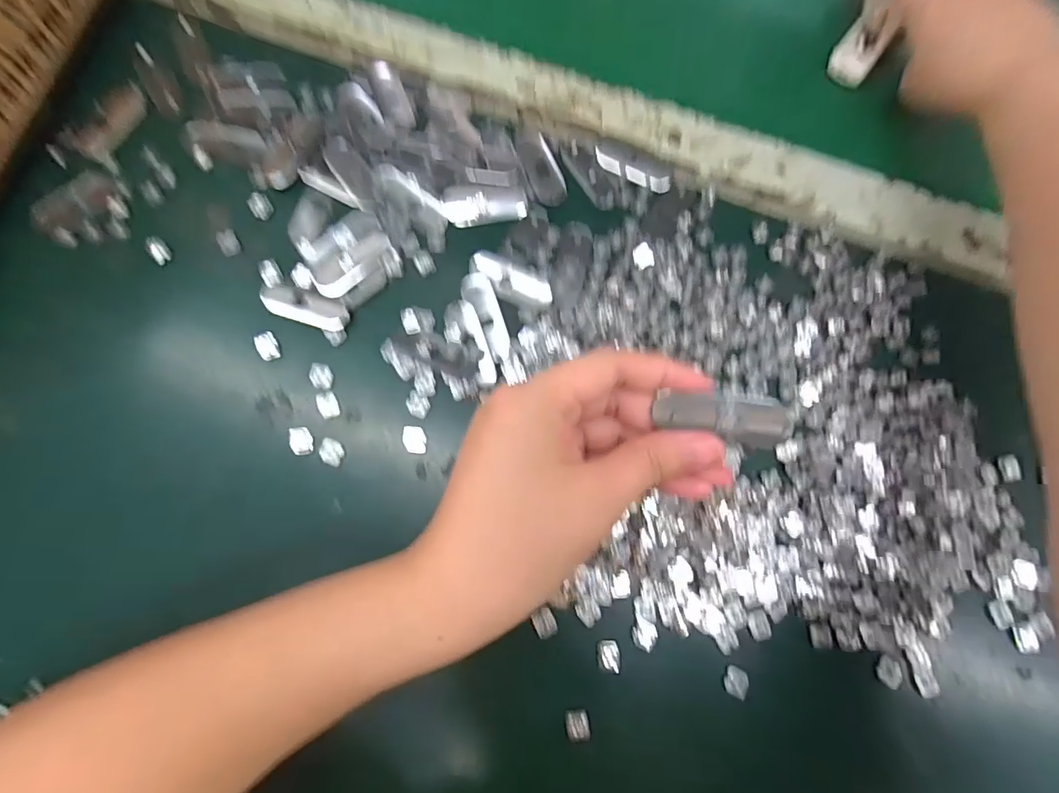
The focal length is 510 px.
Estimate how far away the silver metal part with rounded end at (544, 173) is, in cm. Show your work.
Opposite edges: (523, 130), (557, 206)
Real size ≈ 5.1 cm
Size in the image = sqrt((557 - 523)^2 + (206 - 130)^2) = 83 px
Distance from the camera = focal length * real size / size in the image = 510 * 5.1 / 83 = 31.3 cm
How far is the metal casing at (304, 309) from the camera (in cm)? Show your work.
Opposite edges: (259, 292), (350, 321)
Real size ≈ 5.4 cm
Size in the image = sqrt((350 - 259)^2 + (321 - 292)^2) = 96 px
Distance from the camera = focal length * real size / size in the image = 510 * 5.4 / 96 = 28.7 cm
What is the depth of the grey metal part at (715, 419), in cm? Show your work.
Opposite edges: (651, 405), (793, 428)
Real size ≈ 5.5 cm
Size in the image = sqrt((793 - 651)^2 + (428 - 405)^2) = 144 px
Distance from the camera = focal length * real size / size in the image = 510 * 5.5 / 144 = 19.5 cm
